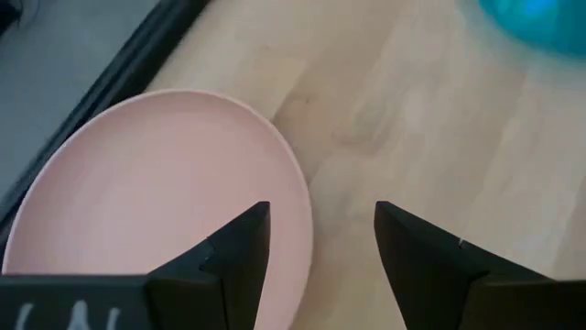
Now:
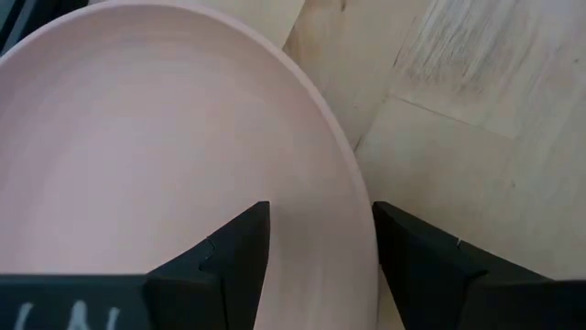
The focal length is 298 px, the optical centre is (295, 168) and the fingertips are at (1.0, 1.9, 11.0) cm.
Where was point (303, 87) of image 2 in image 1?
[282, 144]
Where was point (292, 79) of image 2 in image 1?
[277, 139]
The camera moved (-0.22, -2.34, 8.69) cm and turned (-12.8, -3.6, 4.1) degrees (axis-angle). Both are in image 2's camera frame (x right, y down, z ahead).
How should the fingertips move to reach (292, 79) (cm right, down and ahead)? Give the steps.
Same point in image 1: (277, 139)
Lens distortion: small
With the camera's turn undone = (277, 139) rotated by (12.8, 3.6, -4.1) degrees = (291, 70)
Shift in y = 70 - 79 = -9 px, too small to triangulate
Depth ≈ 10.2 cm
Right of the camera = (x - centre x) · depth / focal length = (292 - 295) · 10.2 / 298 = -0.1 cm
Down from the camera = (y - centre y) · depth / focal length = (79 - 168) · 10.2 / 298 = -3.0 cm
Offset = (right, down, depth) - fingertips = (-0.1, -3.0, 10.2) - (1.0, 1.9, 11.0) = (-1.1, -4.9, -0.8) cm
Would closing now pinch that exact spot? no
